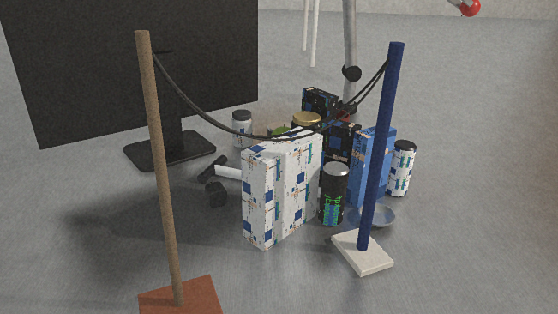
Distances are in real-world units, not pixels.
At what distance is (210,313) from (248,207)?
0.20 m

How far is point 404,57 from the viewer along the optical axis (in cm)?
217.7

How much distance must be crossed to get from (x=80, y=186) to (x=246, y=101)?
1.679ft

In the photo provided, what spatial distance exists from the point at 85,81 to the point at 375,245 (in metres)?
0.73

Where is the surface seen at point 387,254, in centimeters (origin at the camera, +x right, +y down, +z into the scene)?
(20.4, 18.4, 69.6)

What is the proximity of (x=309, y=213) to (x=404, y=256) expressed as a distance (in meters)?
0.21

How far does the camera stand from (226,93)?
1.10 meters

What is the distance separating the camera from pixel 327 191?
74.6 centimetres

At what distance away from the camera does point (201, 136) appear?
1.13m

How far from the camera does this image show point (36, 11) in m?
0.75

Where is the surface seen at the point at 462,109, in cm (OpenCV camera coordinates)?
(72.7, -18.8, 143.9)

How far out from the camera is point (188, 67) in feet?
3.26

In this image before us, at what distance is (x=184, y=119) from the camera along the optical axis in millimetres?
1264

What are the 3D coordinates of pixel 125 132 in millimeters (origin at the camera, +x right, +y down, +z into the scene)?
(-472, -75, 1163)

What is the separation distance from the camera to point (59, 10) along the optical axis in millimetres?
775

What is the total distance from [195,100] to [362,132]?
1.640ft

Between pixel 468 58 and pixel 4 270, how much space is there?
239.4cm

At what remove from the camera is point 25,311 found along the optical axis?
59.3 centimetres
